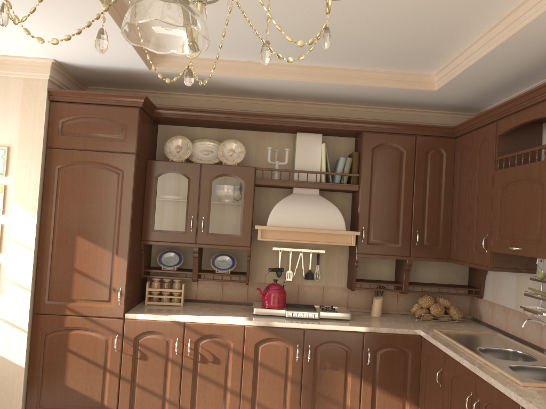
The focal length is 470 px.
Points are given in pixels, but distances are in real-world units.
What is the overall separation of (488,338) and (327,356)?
1.05 m

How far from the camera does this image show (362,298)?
12.5ft

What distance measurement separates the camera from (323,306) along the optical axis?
3598 millimetres

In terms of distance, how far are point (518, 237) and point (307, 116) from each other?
186cm

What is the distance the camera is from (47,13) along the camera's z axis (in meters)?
2.41

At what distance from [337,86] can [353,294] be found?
164cm

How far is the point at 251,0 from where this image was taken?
2341 millimetres

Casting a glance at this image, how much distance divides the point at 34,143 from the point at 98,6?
1272 mm

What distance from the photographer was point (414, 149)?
11.7 ft

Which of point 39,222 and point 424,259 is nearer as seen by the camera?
point 39,222

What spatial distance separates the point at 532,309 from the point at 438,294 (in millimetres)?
745

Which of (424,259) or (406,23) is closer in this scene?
(406,23)

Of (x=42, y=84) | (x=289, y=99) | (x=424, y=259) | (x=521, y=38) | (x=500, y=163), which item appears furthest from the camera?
(x=289, y=99)

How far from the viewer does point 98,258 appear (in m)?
3.18

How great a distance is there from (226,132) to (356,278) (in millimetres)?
1589

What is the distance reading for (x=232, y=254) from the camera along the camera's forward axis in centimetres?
380

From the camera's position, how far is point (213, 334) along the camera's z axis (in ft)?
10.4

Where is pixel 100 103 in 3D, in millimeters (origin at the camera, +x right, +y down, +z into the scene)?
(-1169, -685, 3204)

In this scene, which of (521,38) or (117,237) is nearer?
(521,38)

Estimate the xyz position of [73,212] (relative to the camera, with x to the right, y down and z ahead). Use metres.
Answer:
(-1.34, 0.05, 3.18)

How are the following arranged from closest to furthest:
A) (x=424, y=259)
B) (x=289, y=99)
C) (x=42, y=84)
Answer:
(x=42, y=84)
(x=424, y=259)
(x=289, y=99)

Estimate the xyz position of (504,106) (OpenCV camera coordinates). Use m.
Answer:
(1.39, -0.59, 2.84)

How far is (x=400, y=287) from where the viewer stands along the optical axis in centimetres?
366
